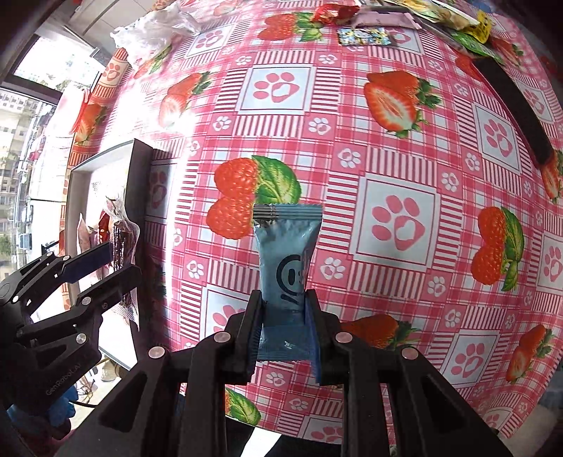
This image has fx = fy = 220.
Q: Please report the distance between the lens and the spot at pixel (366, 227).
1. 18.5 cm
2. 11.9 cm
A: 1
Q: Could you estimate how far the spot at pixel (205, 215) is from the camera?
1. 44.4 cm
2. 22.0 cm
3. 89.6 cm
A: 2
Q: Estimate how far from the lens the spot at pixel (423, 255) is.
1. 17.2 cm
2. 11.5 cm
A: 1
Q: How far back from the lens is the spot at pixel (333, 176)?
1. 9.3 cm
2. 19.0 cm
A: 2
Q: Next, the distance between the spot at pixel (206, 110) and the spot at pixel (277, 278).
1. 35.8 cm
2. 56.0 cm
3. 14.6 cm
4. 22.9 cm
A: 4
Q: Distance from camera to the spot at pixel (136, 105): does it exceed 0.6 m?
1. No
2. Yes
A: 1
